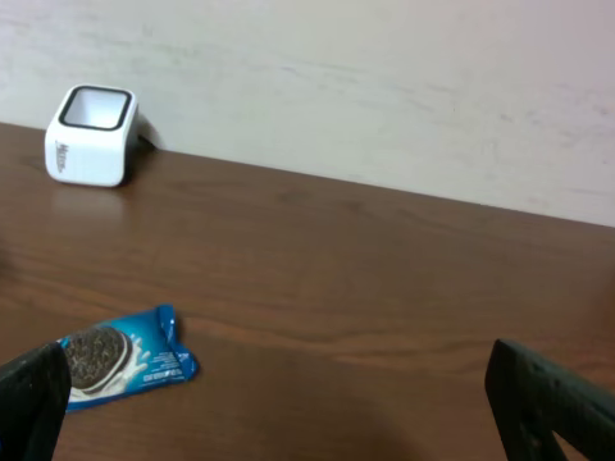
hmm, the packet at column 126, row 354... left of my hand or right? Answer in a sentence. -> With respect to the fingers, the packet at column 126, row 354 is located on the left.
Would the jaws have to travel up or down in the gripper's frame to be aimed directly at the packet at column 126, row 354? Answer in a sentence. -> In the gripper's own frame, the vertical direction toward the packet at column 126, row 354 is down.
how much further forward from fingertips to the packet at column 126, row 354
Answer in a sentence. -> In the gripper's forward direction, the gap from the tips to the packet at column 126, row 354 measures 12.8 centimetres.
